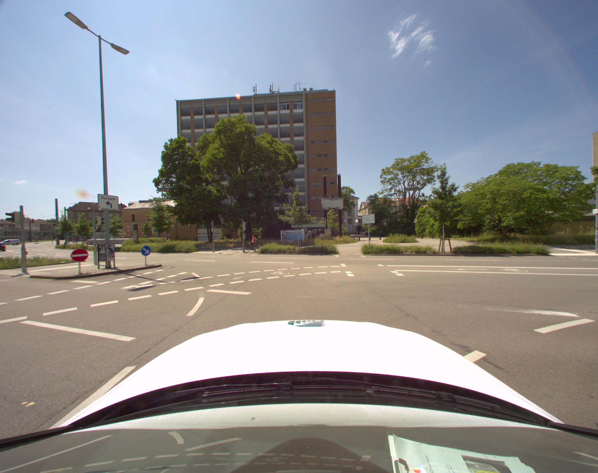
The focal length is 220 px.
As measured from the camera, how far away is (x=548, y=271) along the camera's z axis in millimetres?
9122

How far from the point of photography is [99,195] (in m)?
11.5

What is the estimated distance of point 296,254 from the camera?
20.4 m

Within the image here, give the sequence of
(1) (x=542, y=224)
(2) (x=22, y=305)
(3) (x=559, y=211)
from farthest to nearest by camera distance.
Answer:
1. (1) (x=542, y=224)
2. (3) (x=559, y=211)
3. (2) (x=22, y=305)

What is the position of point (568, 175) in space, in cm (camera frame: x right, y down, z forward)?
(2158, -481, 1818)

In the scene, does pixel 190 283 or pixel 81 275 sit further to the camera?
pixel 81 275

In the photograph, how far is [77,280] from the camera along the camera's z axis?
368 inches

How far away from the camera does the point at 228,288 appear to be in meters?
6.99

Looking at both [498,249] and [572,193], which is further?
[572,193]

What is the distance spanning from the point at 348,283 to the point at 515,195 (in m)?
21.7

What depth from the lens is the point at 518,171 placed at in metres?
21.6

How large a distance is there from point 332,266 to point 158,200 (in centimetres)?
2602

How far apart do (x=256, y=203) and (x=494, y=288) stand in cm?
3046

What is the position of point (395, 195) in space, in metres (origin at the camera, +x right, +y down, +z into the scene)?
(20.67, -8.88, 50.13)

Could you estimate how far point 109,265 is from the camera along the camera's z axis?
1419cm

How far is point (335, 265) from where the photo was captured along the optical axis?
12000mm

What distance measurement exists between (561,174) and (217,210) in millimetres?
35456

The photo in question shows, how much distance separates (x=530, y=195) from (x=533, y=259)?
878 cm

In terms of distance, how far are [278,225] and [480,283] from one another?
35264 millimetres

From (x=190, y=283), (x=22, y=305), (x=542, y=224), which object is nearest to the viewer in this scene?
(x=22, y=305)

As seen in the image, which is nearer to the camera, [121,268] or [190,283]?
[190,283]

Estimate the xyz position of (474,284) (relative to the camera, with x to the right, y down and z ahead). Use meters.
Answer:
(5.29, 1.49, 6.91)

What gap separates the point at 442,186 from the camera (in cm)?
1744
